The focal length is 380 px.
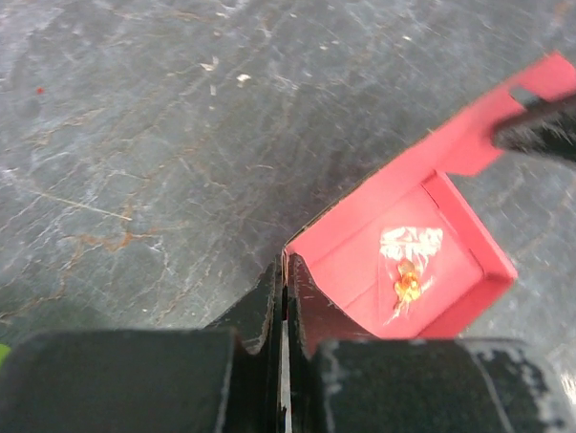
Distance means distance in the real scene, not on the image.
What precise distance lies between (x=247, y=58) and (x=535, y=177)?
0.761 feet

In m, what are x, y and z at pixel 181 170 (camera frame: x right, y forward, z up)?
(-0.069, 0.246, 0.030)

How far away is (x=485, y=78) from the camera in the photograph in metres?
0.288

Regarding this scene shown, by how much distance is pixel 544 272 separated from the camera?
0.268 m

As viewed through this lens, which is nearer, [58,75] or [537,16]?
[58,75]

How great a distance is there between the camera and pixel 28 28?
9.75 inches

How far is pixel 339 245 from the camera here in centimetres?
23.5

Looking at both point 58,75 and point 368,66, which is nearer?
point 58,75

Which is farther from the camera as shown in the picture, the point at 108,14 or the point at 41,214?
the point at 108,14

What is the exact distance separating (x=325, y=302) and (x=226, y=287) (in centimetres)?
14.8

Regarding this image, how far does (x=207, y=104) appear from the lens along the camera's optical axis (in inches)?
10.06

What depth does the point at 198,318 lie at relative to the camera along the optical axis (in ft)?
0.763

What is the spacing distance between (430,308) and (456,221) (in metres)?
0.060

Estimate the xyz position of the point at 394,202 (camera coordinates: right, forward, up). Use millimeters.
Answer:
(70, 244, 9)

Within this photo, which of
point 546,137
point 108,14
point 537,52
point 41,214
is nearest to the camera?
point 546,137

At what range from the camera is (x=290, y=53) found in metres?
0.270

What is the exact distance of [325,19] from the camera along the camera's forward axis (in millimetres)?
278

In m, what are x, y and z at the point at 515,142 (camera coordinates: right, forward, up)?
(0.105, 0.170, 0.034)

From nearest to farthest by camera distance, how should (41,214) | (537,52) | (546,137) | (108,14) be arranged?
(546,137) < (41,214) < (108,14) < (537,52)

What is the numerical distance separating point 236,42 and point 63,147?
0.136 metres

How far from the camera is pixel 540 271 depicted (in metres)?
0.268

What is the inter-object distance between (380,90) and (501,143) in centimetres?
12.0

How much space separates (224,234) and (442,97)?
0.627 feet
